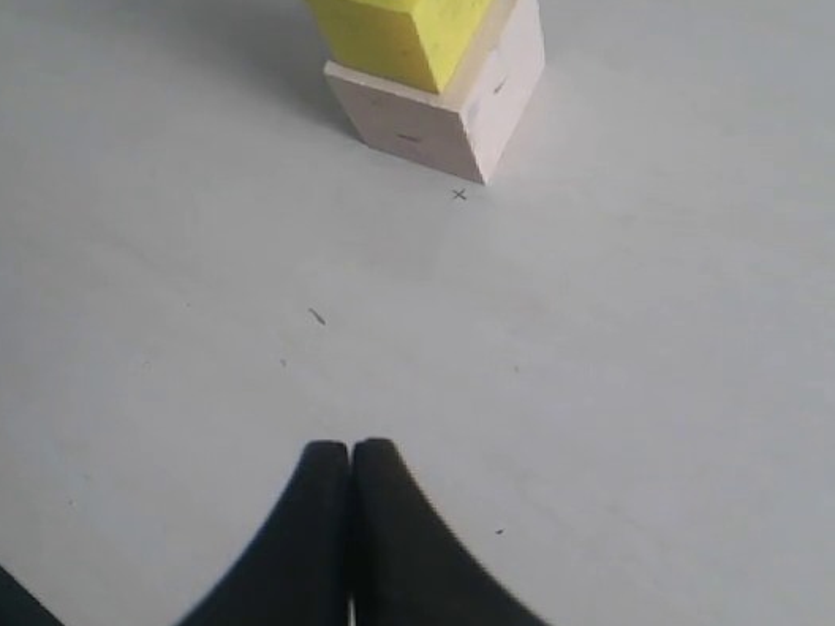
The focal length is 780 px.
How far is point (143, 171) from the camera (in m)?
0.530
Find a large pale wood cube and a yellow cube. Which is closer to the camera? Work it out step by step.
Large pale wood cube: pixel (457, 130), depth: about 38.7 cm
Yellow cube: pixel (408, 37), depth: about 33.8 cm
Compare the depths: 33.8 < 38.7
Answer: yellow cube
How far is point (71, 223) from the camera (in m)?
0.537
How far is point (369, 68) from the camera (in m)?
0.384
